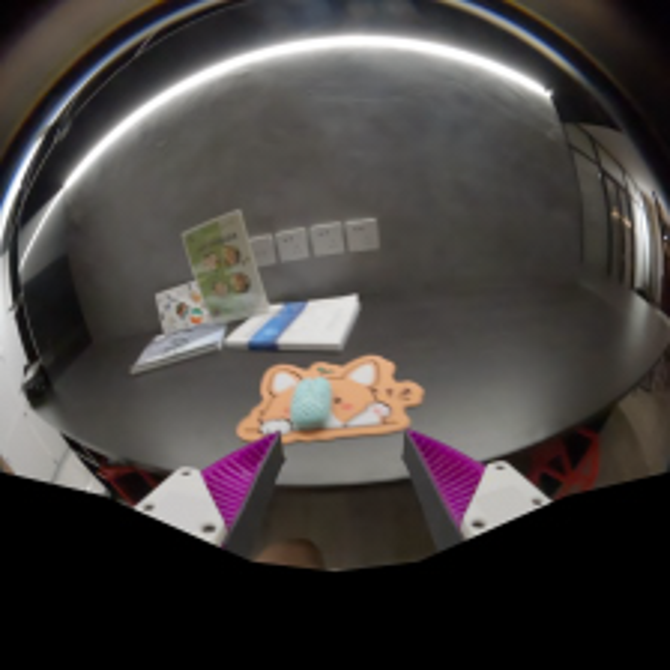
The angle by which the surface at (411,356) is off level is 0 deg.
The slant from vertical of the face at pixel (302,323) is 88 deg.
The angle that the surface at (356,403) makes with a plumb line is 90 deg.
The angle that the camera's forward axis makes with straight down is 63 deg.
